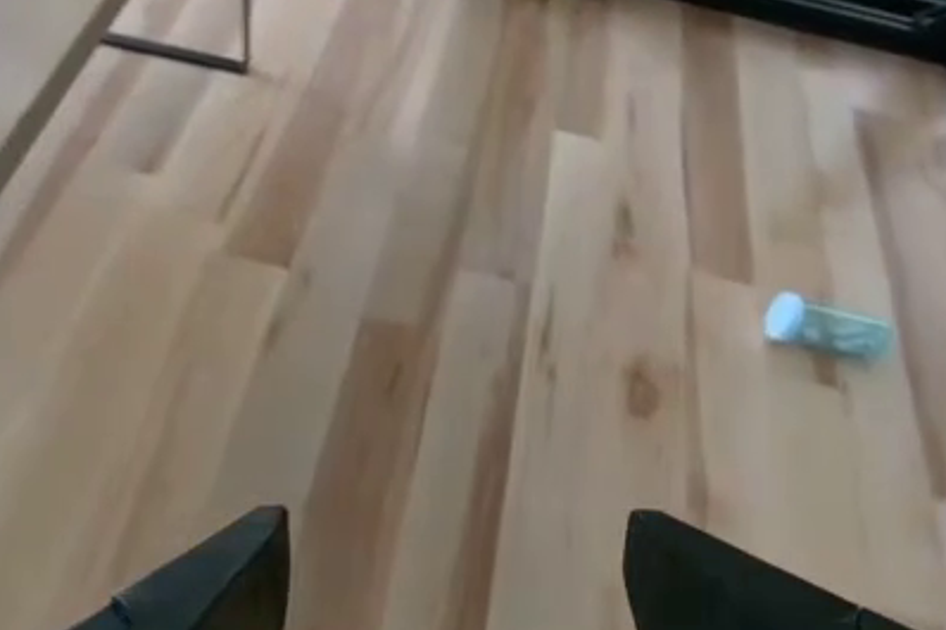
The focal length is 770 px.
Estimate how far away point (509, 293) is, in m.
0.43
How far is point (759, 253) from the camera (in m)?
0.47
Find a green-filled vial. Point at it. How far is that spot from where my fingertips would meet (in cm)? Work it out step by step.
Where the fingertips would meet: pixel (473, 547), depth ≈ 11.0 cm
Green-filled vial: pixel (811, 324), depth ≈ 42.5 cm
Ahead = object depth − fingertip depth = 42.5 − 11.0 = 31.5 cm
Right of the fingertips ≈ 21.8 cm
Down from the fingertips ≈ -6.8 cm
Distance = √(ahead² + right² + down²) = √(31.5² + 21.8² + (-6.8)²) = 38.9 cm
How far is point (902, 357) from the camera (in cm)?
44.3
